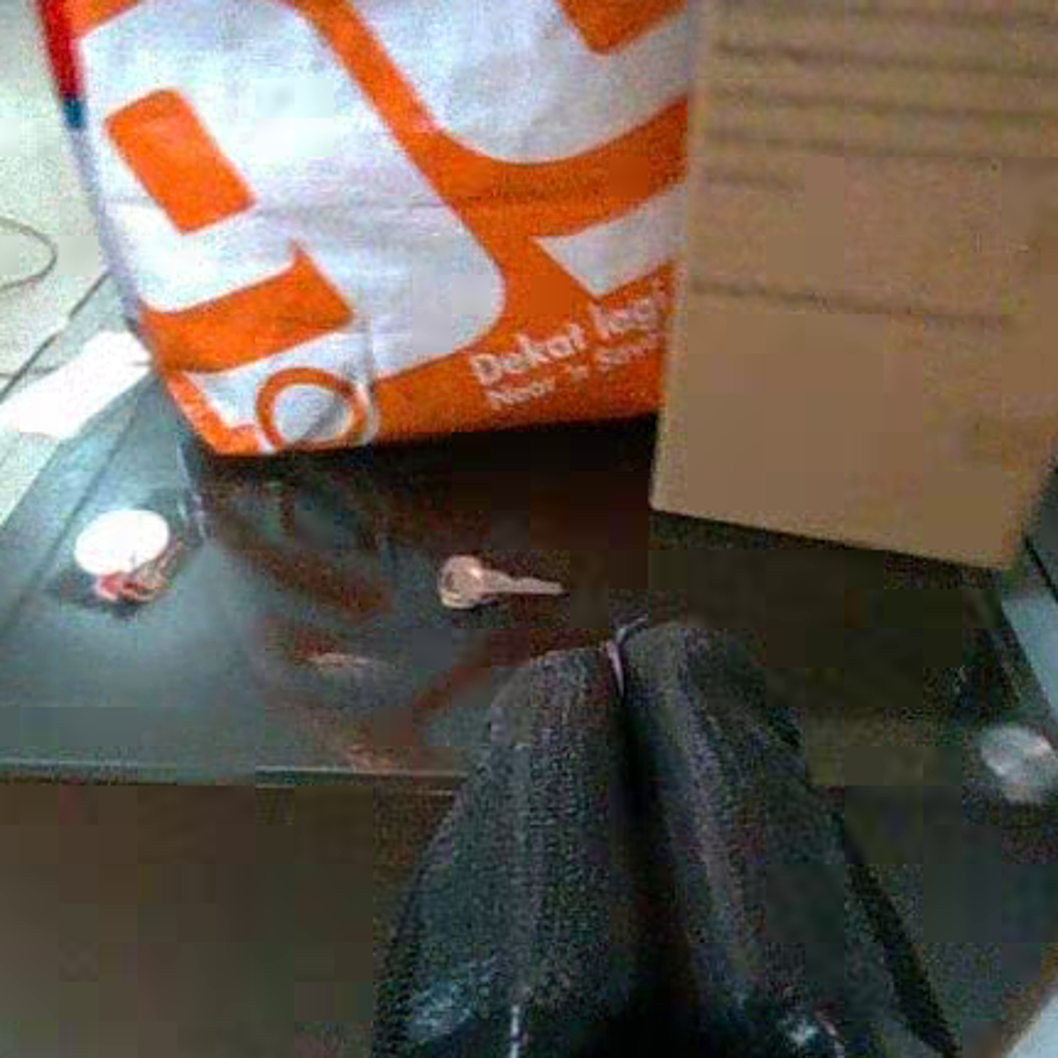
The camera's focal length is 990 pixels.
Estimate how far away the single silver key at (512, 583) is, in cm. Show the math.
Actual size ≈ 5.4 cm
Endpoints: (438, 583), (558, 583)
Size in pixels = 558 - 438 = 120 px
Distance = focal length × actual size / size in pixels = 990 × 5.4 / 120 = 44.5 cm
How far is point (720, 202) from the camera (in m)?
0.372
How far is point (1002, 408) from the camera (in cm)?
38.7
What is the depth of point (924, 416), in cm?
39.9
